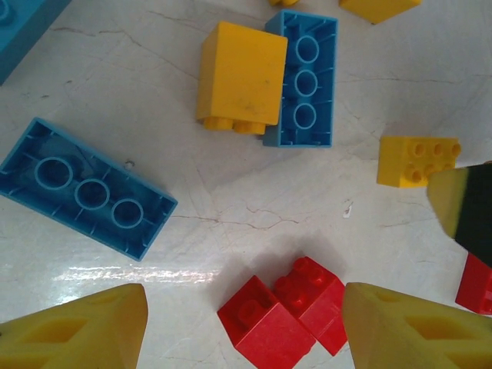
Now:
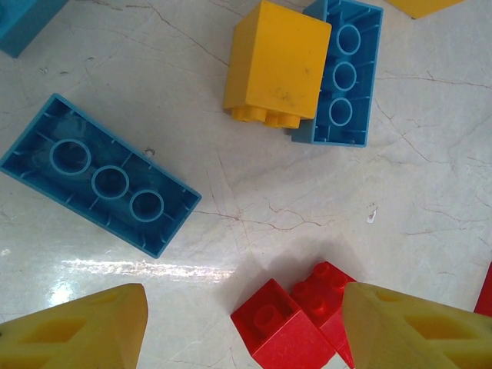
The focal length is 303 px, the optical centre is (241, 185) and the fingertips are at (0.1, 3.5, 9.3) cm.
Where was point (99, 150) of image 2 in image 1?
[82, 165]
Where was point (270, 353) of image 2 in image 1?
[251, 343]
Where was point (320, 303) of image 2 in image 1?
[298, 295]
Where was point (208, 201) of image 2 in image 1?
[188, 206]
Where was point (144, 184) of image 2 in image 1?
[124, 194]
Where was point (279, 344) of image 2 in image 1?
[260, 334]
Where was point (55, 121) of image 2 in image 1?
[39, 141]
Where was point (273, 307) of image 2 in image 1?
[255, 302]
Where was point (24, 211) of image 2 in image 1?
[16, 225]
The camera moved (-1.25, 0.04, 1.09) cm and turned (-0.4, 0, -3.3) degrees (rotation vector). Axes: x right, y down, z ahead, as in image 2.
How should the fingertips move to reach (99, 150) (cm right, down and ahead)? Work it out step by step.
Same point in image 1: (82, 165)
Lens distortion: small
With the camera's turn undone = (82, 165) rotated by (0.4, 0, 3.3) degrees = (83, 154)
Shift in x = 83 - 99 = -16 px
Pixels from centre = 83 - 241 = -158 px
Depth = (focal length · move right - pixels from centre · move ahead) / shift = (303 · (-1.25) - (-158) · 1.09) / (-16) = (-378.75 - (-172.22)) / (-16) = -206.53 / (-16) = 12.9 cm
Right of the camera = (x - centre x) · depth / focal length = (99 - 241) · 12.9 / 303 = -6.0 cm
Down from the camera = (y - centre y) · depth / focal length = (150 - 185) · 12.9 / 303 = -1.5 cm
From the fingertips = (right, down, depth) - fingertips = (-6.0, -1.5, 12.9) - (0.1, 3.5, 9.3) = (-6.1, -5.0, 3.6) cm
Would the fingertips close on that exact spot? no
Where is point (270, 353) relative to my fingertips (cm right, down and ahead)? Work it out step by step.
Same point in image 1: (251, 343)
Lens distortion: small
With the camera's turn undone = (251, 343) rotated by (0.4, 0, 3.3) degrees = (242, 341)
Shift in x = 242 - 270 = -28 px
Pixels from centre = 242 - 241 = 1 px
Depth = (focal length · move right - pixels from centre · move ahead) / shift = (303 · (-1.25) - 1 · 1.09) / (-28) = (-378.75 - 1.09) / (-28) = -379.84 / (-28) = 13.6 cm
Right of the camera = (x - centre x) · depth / focal length = (270 - 241) · 13.6 / 303 = 1.3 cm
Down from the camera = (y - centre y) · depth / focal length = (353 - 185) · 13.6 / 303 = 7.5 cm
From the fingertips = (right, down, depth) - fingertips = (1.3, 7.5, 13.6) - (0.1, 3.5, 9.3) = (1.2, 4.0, 4.3) cm
Would the fingertips close on that exact spot? no
